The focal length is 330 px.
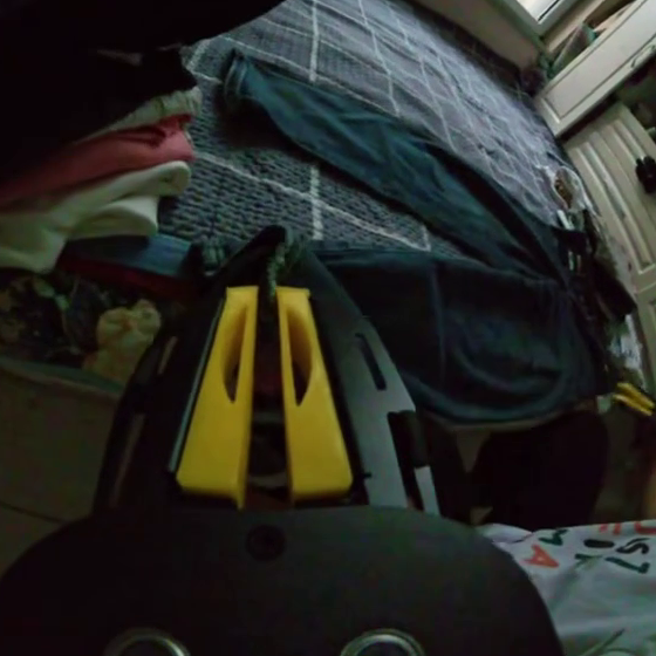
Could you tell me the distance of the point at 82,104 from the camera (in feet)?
0.670

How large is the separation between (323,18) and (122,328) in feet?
3.904

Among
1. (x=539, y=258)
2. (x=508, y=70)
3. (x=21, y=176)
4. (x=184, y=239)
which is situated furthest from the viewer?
(x=508, y=70)

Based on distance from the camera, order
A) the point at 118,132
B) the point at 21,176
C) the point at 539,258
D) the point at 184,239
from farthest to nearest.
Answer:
the point at 539,258
the point at 184,239
the point at 118,132
the point at 21,176

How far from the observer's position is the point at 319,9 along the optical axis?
843 mm

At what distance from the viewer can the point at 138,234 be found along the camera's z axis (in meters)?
0.314

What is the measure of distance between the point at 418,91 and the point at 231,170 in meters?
0.906

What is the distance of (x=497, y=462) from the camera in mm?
981

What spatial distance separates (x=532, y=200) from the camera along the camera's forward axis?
3.983 ft

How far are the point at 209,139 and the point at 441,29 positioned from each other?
2528mm

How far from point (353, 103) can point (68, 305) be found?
715 mm

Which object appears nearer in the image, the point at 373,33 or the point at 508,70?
the point at 373,33

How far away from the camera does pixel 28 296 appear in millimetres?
257

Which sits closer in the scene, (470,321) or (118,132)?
(118,132)

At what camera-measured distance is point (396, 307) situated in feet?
1.627

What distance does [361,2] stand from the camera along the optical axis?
1140mm

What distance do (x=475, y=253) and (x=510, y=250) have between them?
0.224m

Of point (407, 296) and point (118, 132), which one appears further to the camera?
point (407, 296)

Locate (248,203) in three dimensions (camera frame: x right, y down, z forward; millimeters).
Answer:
(-103, -167, 415)

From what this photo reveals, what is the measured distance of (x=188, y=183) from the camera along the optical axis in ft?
1.140

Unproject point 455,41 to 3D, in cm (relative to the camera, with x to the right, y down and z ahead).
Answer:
(106.0, -204.8, 181.2)

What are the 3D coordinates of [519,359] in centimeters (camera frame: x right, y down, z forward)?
(44.2, 7.8, 70.9)

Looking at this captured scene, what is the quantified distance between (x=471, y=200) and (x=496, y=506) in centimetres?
88.2
